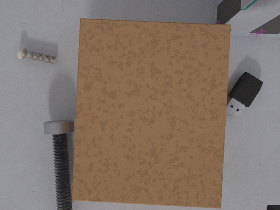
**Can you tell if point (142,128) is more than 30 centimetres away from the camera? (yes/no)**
no

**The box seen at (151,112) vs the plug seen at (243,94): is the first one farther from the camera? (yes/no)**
no

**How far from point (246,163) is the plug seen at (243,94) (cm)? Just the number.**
5.5

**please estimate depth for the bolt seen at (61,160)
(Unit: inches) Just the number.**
8.7

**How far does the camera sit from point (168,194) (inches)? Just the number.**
7.6

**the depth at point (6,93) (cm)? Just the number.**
23.6

